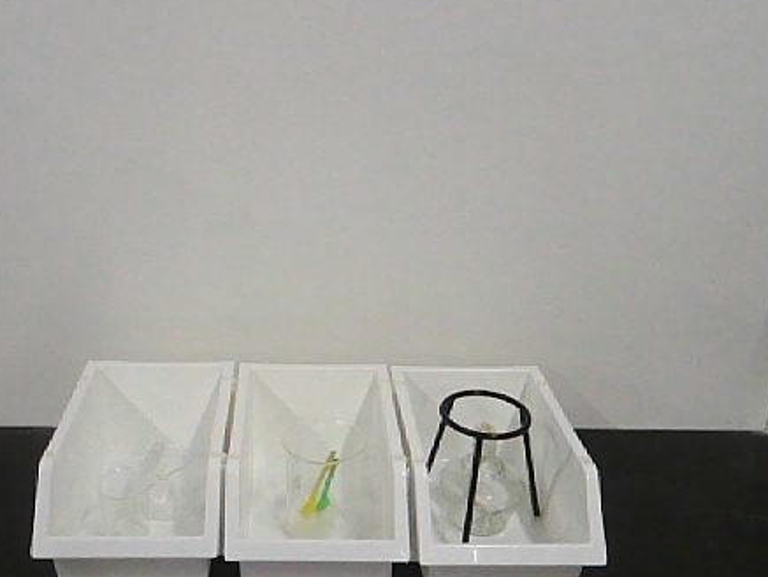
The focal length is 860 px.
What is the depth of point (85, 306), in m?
0.939
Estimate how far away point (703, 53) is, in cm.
83.3
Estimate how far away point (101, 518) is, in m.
0.839
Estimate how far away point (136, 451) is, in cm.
93.0
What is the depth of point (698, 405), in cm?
99.3
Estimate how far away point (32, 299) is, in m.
0.936
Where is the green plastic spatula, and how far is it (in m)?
(326, 498), 0.837 m
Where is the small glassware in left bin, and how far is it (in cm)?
(141, 498), 82.8 cm
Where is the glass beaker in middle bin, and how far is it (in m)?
(320, 496), 0.819 m
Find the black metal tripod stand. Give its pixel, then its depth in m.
(445, 423), 0.902 m
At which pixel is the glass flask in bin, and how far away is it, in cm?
(492, 512), 83.1 cm
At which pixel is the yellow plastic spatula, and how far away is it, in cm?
(310, 505), 83.3 cm
